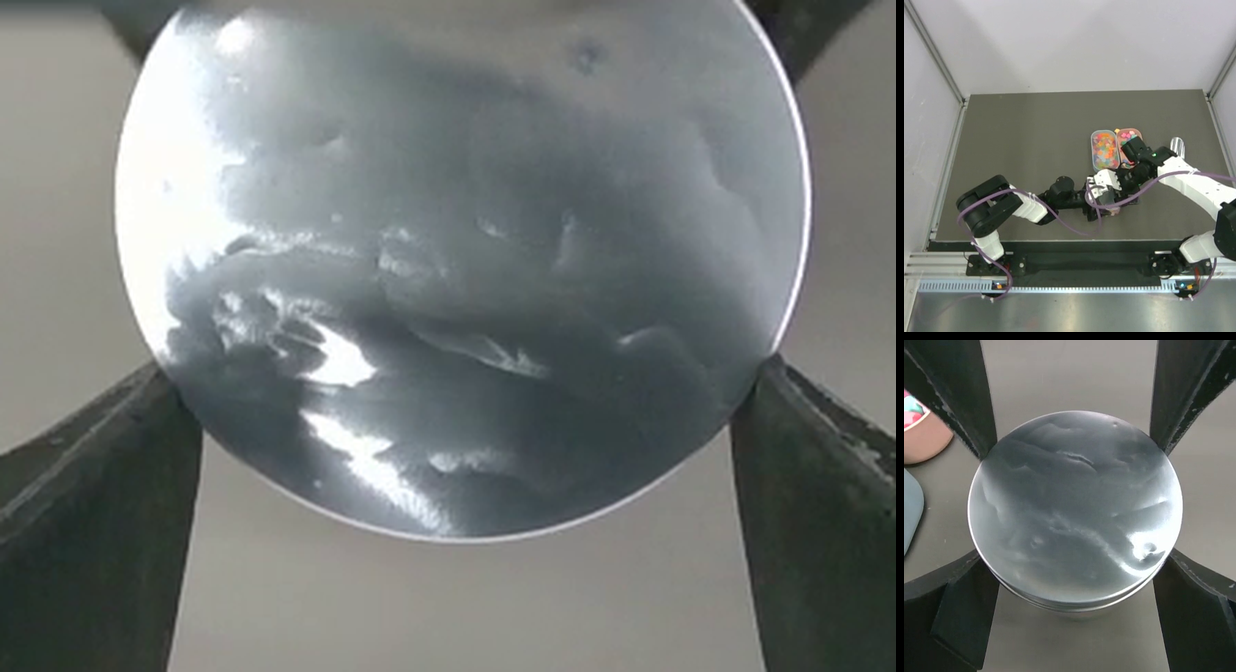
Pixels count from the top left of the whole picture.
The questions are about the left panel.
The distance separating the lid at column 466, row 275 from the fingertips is 26 millimetres.
